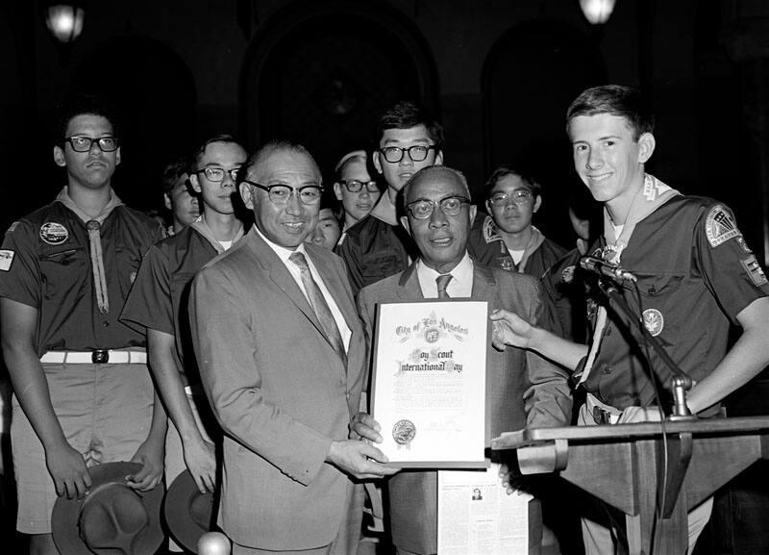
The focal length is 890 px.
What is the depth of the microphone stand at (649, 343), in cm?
219.1
